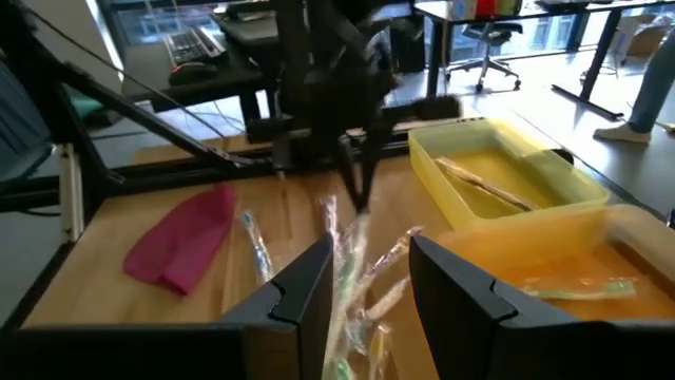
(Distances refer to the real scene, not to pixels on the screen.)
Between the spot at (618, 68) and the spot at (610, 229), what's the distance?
It comes to 4004 millimetres.
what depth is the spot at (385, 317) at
About 370 millimetres.
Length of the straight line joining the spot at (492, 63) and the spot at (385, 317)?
About 3581 millimetres, straight-line.
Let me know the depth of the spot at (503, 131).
Looks like 623 millimetres.
